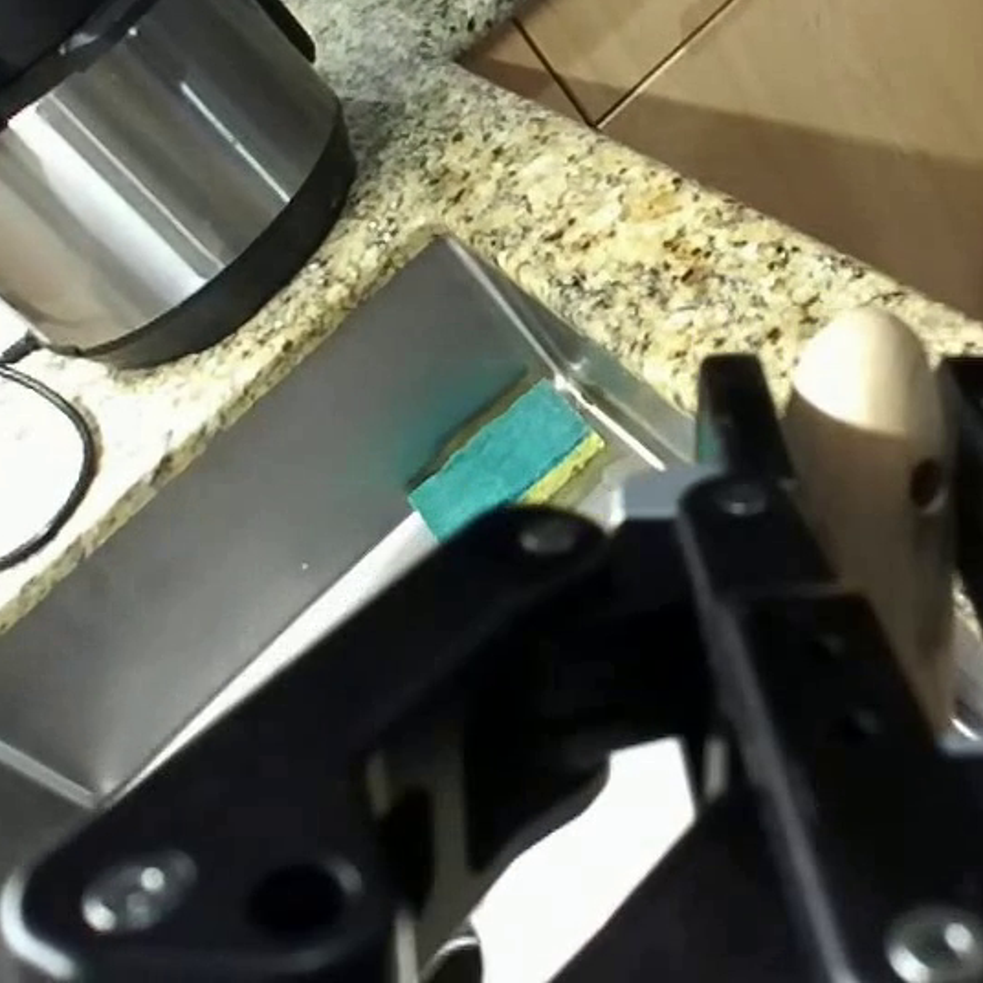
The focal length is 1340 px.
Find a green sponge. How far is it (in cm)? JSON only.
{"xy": [512, 463], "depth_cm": 80.5}
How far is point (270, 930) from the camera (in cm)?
8.3
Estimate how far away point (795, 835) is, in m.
0.083
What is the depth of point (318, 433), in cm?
79.3
